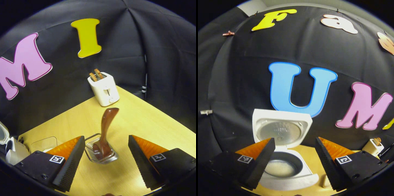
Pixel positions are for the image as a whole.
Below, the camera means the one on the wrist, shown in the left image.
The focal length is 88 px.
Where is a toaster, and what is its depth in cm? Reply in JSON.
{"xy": [104, 88], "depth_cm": 42.7}
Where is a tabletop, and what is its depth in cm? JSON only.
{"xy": [146, 122], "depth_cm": 32.2}
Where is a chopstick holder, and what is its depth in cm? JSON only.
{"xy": [114, 157], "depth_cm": 19.1}
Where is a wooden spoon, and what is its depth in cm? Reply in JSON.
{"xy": [105, 130], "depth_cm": 18.0}
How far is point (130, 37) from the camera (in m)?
0.412
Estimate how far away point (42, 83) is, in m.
0.393
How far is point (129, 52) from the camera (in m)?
0.489
